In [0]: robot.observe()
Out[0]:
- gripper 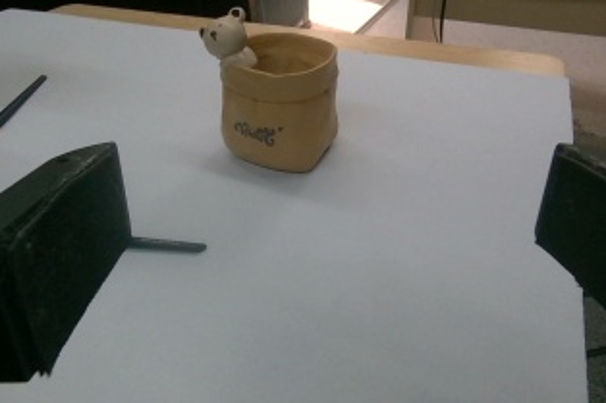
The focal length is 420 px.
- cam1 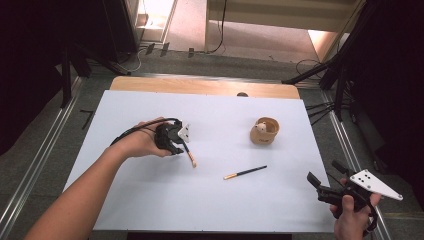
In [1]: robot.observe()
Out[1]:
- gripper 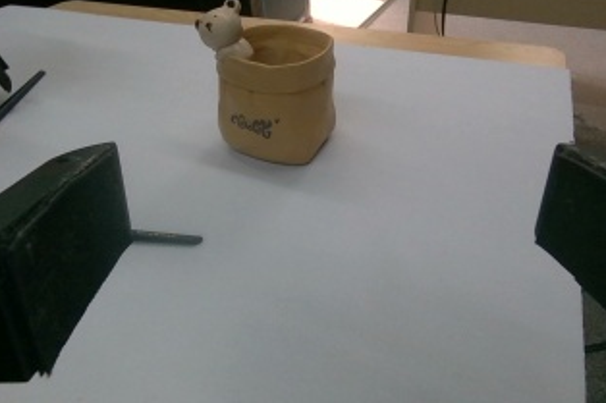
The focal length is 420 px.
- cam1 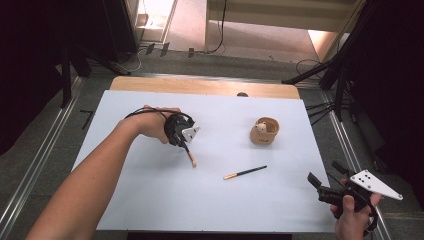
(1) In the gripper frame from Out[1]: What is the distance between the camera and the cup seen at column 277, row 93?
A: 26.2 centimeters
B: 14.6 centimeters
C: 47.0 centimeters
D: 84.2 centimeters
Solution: A
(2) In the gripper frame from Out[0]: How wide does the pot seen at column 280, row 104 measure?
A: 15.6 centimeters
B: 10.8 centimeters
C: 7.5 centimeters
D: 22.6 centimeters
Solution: C
